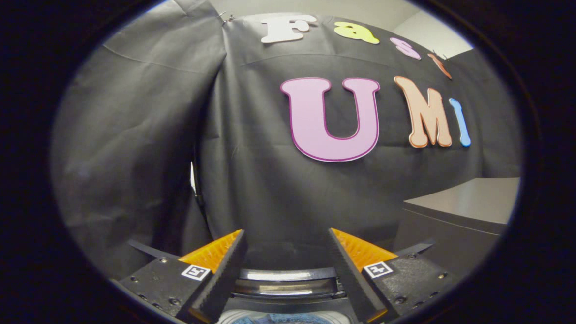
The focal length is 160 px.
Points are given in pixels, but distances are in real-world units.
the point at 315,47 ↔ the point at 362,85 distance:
7.9 inches
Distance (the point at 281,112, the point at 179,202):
14.2 inches
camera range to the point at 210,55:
13.2 inches
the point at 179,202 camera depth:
13.0 inches
